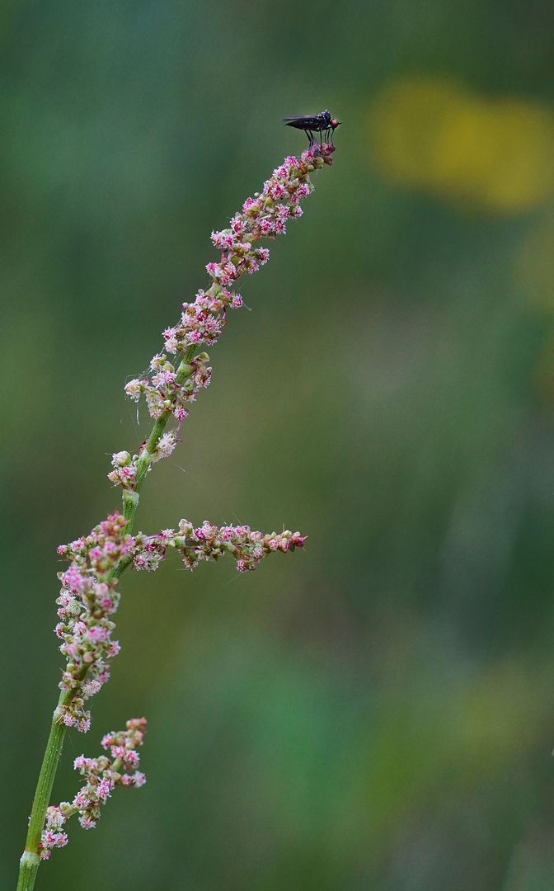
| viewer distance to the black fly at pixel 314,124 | 124 mm. |
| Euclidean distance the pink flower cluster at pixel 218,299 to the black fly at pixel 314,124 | 33 mm. |
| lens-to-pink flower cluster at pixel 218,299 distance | 103 mm. |
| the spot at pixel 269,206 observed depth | 107 mm. |
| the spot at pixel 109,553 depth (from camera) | 95 mm. |
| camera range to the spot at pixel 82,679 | 99 mm. |
